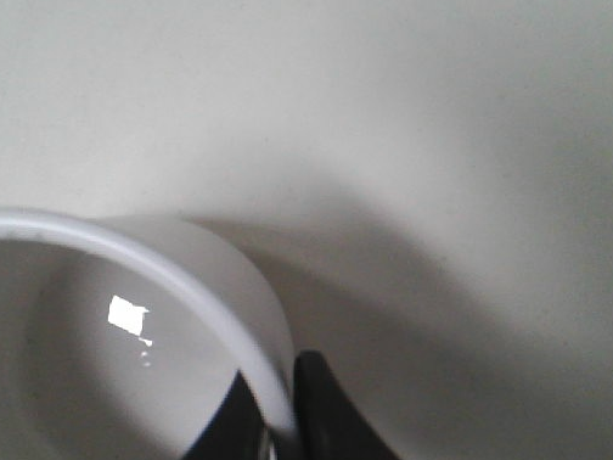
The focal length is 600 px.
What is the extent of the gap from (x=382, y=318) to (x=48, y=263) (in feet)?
0.31

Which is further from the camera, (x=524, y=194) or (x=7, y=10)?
(x=7, y=10)

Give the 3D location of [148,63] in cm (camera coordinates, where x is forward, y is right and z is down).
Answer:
(19.0, -5.0, -5.3)

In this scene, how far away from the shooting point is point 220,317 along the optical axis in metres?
0.09

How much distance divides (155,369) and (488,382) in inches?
3.80

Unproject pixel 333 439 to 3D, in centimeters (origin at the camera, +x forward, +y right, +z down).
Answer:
(8.2, 0.4, 2.9)

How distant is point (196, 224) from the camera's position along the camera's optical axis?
0.19m

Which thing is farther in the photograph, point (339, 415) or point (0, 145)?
point (0, 145)

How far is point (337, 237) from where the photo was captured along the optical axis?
7.08 inches

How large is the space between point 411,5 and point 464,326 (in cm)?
9.5

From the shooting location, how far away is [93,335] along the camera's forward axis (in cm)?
17.4

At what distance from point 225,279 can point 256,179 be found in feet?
0.11

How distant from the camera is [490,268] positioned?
0.17 metres

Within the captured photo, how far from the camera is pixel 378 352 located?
0.580 ft

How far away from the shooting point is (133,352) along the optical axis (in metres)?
0.18

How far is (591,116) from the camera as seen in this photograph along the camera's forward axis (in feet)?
0.56

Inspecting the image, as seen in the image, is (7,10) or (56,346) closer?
(56,346)

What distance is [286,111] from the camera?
18.3cm

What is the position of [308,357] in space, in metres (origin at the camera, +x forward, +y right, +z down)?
(0.113, 0.000, 0.024)

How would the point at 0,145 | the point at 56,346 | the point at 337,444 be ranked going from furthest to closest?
the point at 0,145 → the point at 56,346 → the point at 337,444

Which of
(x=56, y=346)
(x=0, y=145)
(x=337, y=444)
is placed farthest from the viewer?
(x=0, y=145)

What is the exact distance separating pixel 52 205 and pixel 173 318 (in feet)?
0.19

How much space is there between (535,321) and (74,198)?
0.14m
